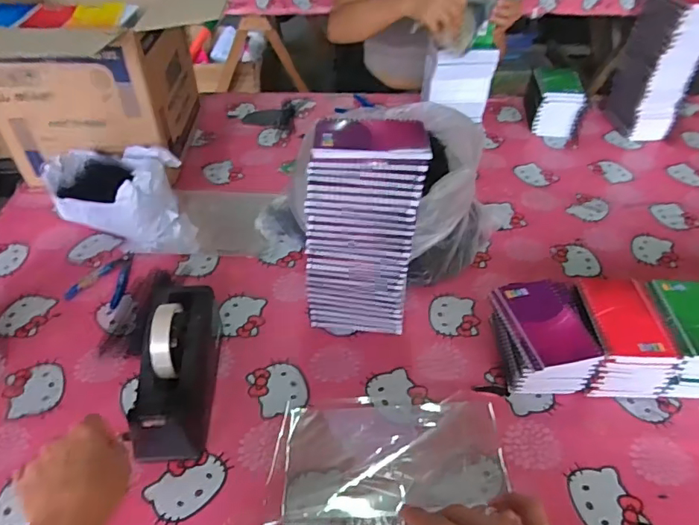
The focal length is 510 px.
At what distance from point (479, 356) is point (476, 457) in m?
0.154

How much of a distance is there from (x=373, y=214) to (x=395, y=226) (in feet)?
0.098

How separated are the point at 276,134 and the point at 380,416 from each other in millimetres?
742

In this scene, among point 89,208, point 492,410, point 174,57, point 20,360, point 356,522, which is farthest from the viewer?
point 174,57

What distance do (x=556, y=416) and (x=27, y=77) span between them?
3.243ft

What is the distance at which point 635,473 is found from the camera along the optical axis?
0.596m

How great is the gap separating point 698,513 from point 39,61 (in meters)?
1.151

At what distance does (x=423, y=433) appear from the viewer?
62.3 centimetres

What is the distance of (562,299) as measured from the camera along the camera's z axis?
0.673 metres

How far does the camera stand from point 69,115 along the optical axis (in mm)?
917

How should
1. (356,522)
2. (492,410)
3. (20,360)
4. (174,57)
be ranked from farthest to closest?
1. (174,57)
2. (20,360)
3. (492,410)
4. (356,522)

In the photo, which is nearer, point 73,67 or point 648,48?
point 73,67

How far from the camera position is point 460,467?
1.950 ft

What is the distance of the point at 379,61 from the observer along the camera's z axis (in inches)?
56.09

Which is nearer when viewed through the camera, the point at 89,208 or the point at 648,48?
the point at 89,208

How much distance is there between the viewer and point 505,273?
0.830 metres

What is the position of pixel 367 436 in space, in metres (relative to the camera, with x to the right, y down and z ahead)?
(0.022, 0.214, 0.623)

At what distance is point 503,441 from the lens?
0.615 m

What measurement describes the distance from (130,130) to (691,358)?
945mm

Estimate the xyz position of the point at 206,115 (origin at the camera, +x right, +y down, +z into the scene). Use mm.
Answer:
(-346, -353, 1222)

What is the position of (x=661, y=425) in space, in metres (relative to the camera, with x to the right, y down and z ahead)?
(0.394, 0.206, 0.640)

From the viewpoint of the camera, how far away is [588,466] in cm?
60.0

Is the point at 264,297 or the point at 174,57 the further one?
the point at 174,57
